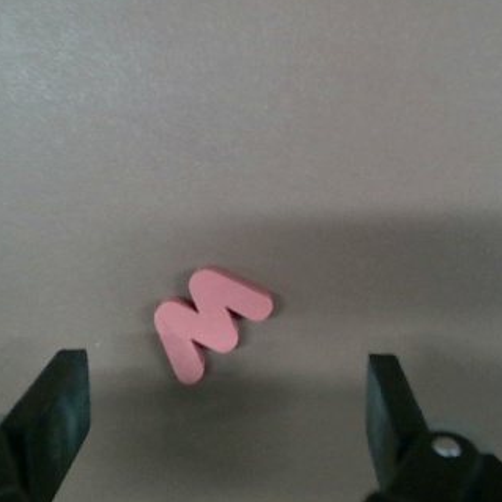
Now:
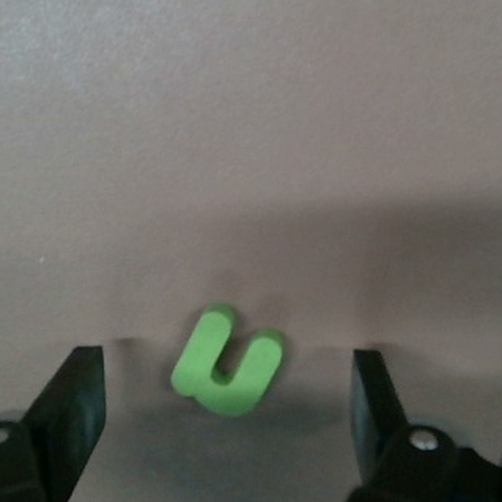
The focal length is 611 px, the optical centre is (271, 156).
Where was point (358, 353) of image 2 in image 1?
on the gripper
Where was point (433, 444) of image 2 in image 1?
on the gripper
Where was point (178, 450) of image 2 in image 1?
out of view
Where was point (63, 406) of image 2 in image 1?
on the gripper
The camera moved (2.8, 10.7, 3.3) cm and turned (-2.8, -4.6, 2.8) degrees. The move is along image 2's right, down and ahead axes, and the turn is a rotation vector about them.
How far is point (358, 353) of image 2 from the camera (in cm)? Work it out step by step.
In image 1: it moves with the camera, so can't triangulate
Depth ≈ 14.9 cm
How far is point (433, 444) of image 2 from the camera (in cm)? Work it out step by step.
In image 1: it moves with the camera, so can't triangulate
Depth ≈ 11.0 cm
